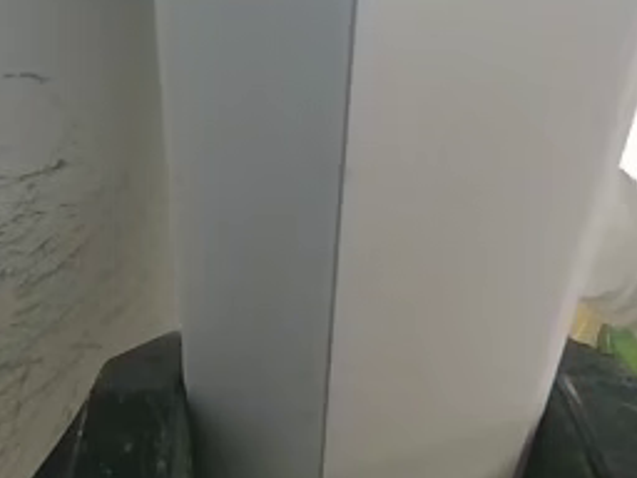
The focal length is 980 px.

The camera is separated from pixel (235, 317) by 0.069m.
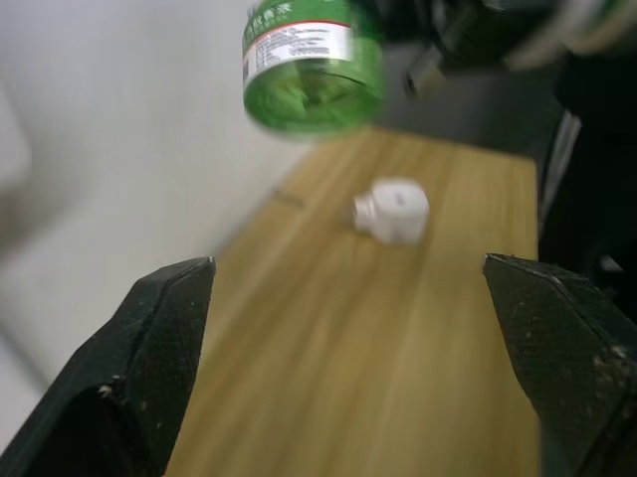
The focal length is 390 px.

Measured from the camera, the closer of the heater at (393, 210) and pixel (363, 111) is pixel (363, 111).
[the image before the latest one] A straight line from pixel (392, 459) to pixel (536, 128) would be 0.028m long.
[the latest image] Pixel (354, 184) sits 0.507m from the camera.
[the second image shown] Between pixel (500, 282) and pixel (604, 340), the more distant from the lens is pixel (500, 282).
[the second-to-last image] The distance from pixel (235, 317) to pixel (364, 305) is 0.009m.
